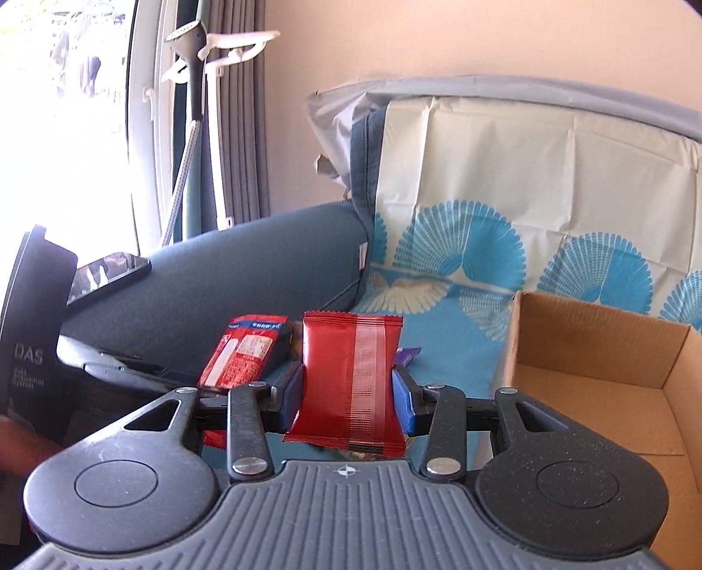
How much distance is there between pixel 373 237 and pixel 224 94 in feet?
2.038

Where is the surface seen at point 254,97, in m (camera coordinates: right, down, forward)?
(-0.303, -0.634, 0.890)

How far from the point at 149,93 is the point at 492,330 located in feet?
3.825

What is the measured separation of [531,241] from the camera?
0.542 m

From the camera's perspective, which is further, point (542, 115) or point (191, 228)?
point (191, 228)

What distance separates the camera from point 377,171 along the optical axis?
2.162ft

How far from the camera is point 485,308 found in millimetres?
573

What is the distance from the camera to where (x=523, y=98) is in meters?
0.503

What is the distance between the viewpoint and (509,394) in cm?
8.6

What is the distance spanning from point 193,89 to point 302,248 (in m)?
0.532

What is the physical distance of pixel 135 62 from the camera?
68.3 cm

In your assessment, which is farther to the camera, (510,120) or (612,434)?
(510,120)

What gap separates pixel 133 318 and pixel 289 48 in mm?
971

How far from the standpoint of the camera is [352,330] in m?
0.154

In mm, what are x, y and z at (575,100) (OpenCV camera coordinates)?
(456, -389, 449)

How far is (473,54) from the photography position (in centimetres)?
60.8

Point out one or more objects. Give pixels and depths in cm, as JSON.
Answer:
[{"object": "shorter red pouch", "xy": [351, 377], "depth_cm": 13.9}]

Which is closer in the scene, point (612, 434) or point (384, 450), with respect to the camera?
point (384, 450)
